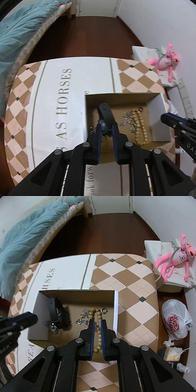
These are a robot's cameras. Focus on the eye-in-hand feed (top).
I'd like to know the distance between point (101,176) and the black wristband at (105,116).
=> about 6.0 in
Who is nearer to the camera, point (137,108) or the open cardboard box at (158,120)?
=> the open cardboard box at (158,120)
Report the depth value at the black wristband at (105,116).
=> about 6.6 in
